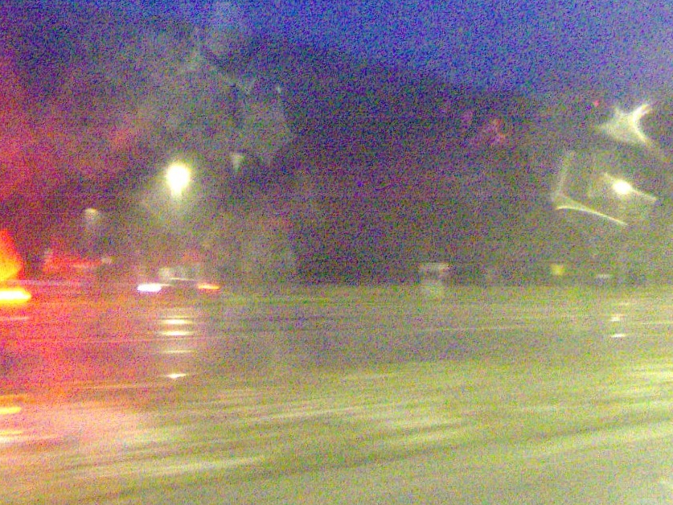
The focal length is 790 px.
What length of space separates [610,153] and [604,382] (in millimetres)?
28310

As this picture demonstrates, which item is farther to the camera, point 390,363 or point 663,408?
point 390,363

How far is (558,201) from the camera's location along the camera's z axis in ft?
118

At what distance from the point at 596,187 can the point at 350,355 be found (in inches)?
1057

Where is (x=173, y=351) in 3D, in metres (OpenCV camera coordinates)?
(-2.06, 1.21, 9.83)

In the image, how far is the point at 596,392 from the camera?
8.14 meters

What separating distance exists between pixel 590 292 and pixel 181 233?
149 ft

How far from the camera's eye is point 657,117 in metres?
36.3

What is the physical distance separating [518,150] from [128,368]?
95.5 ft

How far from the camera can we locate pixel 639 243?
1313 inches

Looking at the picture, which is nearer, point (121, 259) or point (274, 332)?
point (274, 332)

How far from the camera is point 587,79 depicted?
3515 cm

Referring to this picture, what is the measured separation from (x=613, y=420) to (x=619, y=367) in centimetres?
309

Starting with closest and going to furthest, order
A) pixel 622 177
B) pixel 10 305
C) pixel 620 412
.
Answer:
1. pixel 620 412
2. pixel 10 305
3. pixel 622 177

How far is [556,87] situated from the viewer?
36.2 meters

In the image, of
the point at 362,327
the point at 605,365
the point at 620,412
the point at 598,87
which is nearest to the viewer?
the point at 620,412

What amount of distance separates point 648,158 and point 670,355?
25.8 metres

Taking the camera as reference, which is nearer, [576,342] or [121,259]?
[576,342]

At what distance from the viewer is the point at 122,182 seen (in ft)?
217

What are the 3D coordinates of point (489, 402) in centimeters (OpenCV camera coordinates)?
(126, 123, 719)

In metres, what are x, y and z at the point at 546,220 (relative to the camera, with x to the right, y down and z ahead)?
(8.08, -1.23, 33.56)

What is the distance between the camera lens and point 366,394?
24.1 ft

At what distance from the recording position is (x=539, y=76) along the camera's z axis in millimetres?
37158
